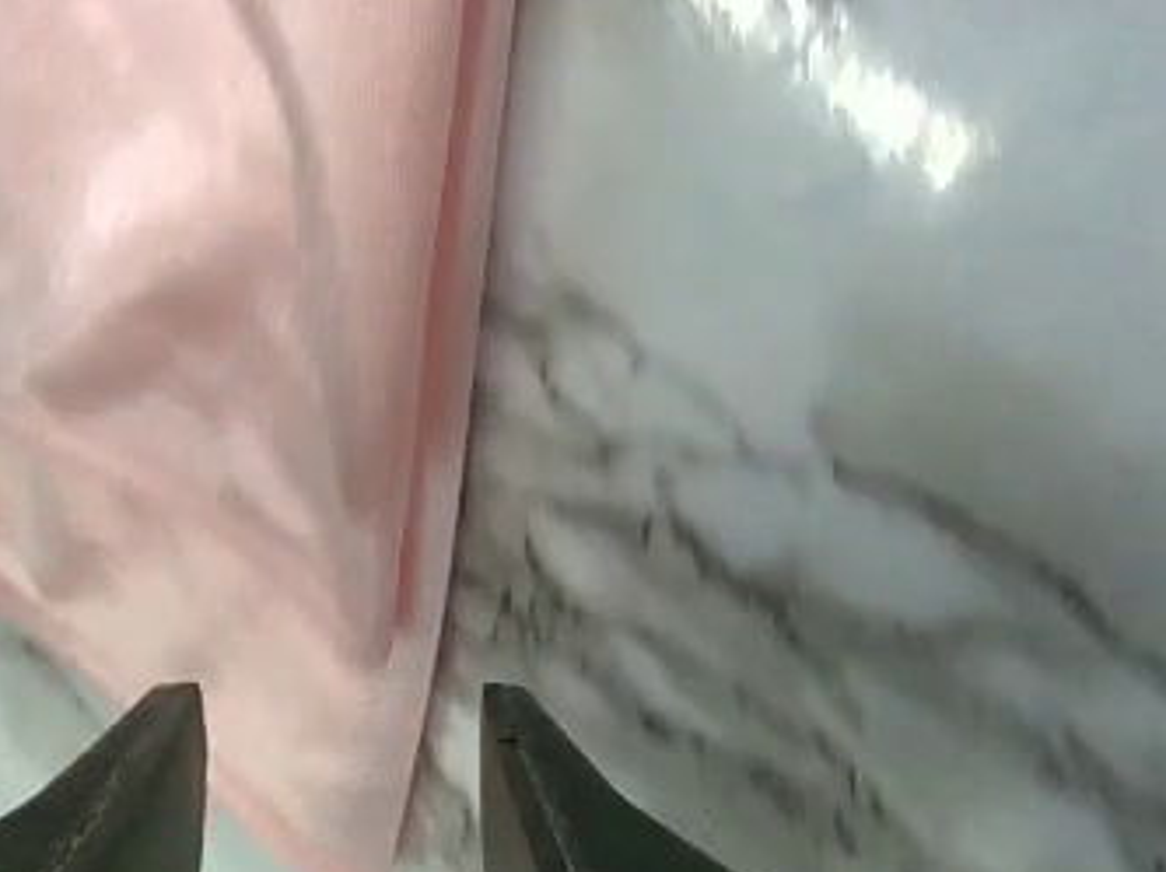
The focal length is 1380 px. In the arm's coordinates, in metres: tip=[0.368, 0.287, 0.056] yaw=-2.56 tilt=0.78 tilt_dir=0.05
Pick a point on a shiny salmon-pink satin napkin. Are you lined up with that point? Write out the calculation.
Shiny salmon-pink satin napkin: pixel (61, 22)
Where the gripper would land if lowered vertically: (543, 575)
Offset right in the picture ≈ -0.081 m
Offset up in the picture ≈ 0.060 m
Picture right, in the arm's axes = (cos(yaw), sin(yaw)) = (cos(-2.56), sin(-2.56)) = (-0.836, -0.549)
Picture up, in the arm's axes = (-sin(yaw), cos(yaw)) = (0.549, -0.836)
Move = offset right · picture right + offset up · picture up = -0.081 · (-0.836, -0.549) + 0.060 · (0.549, -0.836) = (0.101, -0.006) m
Goal = tip + move = (0.368, 0.287) + (0.101, -0.006) = (0.469, 0.281) m
Length of the move = √(0.101² + (-0.006)²) = 0.101 m
Lined up (within 0.02 m)? 0.101 ≥ 0.02, so no
